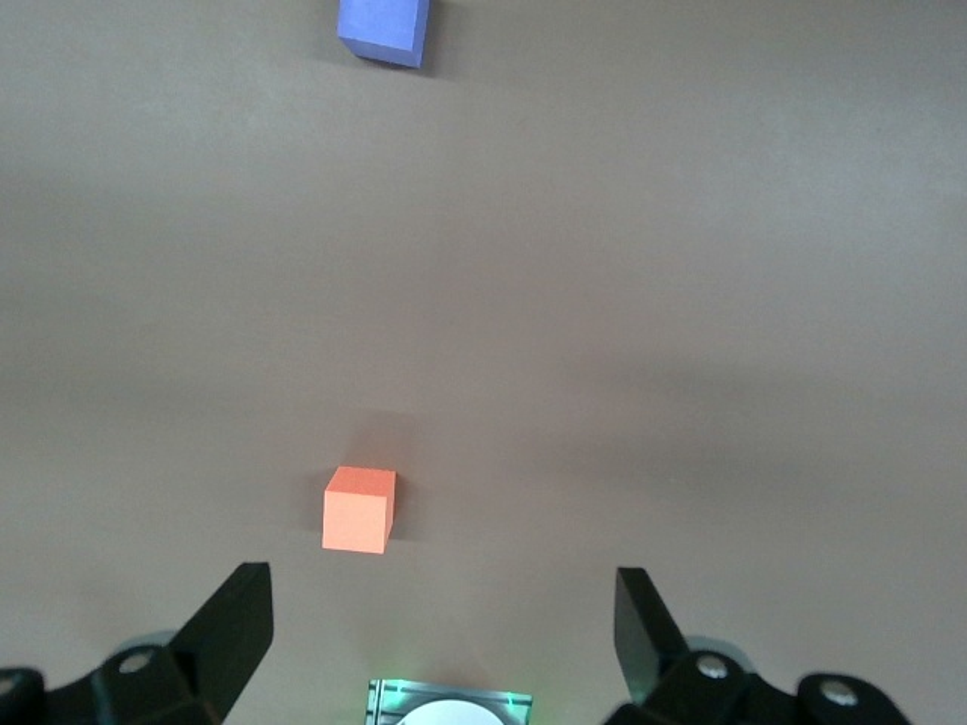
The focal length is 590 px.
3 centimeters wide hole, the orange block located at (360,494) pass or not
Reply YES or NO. NO
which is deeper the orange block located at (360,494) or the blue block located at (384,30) The orange block
